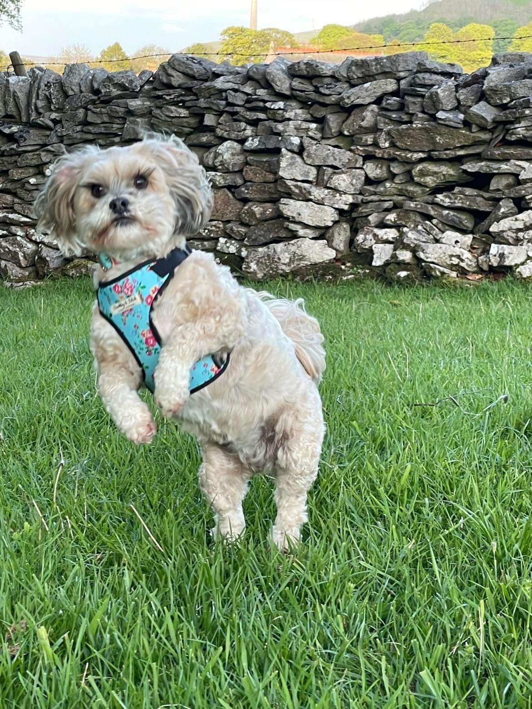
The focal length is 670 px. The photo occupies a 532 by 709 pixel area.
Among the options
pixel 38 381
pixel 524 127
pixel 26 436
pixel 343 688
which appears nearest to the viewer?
pixel 343 688

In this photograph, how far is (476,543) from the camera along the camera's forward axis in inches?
98.7

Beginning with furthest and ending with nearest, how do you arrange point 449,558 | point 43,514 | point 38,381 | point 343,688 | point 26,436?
point 38,381
point 26,436
point 43,514
point 449,558
point 343,688

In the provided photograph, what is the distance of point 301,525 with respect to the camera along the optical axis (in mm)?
2670

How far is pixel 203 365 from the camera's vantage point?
2.51m

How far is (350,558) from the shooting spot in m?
2.52

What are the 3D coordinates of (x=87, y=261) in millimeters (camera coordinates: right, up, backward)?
(-2793, 1462, -10453)

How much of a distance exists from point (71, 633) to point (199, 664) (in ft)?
1.50

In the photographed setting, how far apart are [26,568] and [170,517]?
22.9 inches

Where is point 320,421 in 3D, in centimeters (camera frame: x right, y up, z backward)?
(23, -28, -280)

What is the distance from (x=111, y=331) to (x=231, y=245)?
7.49 m

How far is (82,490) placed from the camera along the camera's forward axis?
121 inches

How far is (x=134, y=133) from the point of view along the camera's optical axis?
990cm

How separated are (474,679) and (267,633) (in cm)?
60

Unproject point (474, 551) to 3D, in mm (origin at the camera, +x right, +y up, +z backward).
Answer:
(760, -717, -2430)

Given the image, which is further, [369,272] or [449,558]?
[369,272]

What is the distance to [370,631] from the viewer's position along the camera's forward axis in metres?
2.12

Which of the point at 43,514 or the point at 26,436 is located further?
the point at 26,436

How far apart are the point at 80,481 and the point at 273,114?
7.63 meters

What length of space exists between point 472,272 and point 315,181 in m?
2.57

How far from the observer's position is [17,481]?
320 cm

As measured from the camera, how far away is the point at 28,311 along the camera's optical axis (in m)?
7.89
